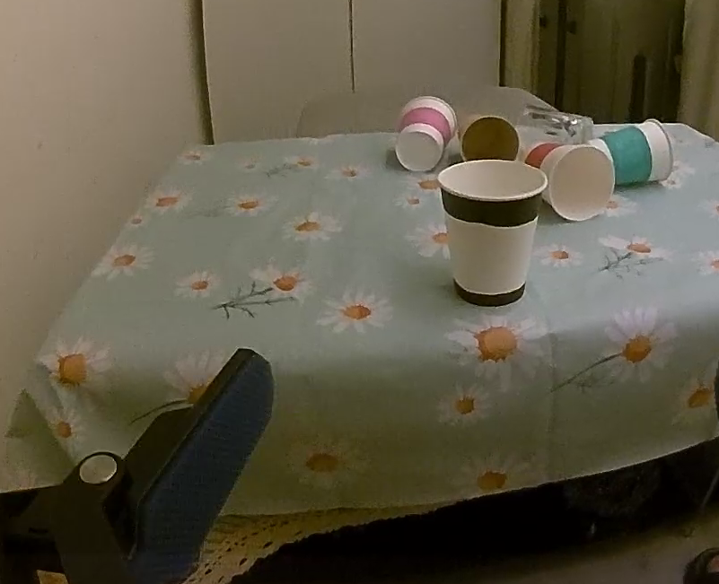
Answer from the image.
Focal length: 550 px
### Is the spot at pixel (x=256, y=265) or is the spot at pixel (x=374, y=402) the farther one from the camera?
the spot at pixel (x=256, y=265)

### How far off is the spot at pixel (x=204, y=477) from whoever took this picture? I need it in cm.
9.3 centimeters

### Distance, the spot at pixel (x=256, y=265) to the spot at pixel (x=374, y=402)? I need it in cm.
17.4 centimeters

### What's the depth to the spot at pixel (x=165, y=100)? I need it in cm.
146.0 centimeters

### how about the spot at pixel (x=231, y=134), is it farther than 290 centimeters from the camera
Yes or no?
no

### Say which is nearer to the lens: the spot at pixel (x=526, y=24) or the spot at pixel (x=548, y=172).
the spot at pixel (x=548, y=172)

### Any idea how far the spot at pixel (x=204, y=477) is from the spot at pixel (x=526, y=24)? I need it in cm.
172.5 centimeters

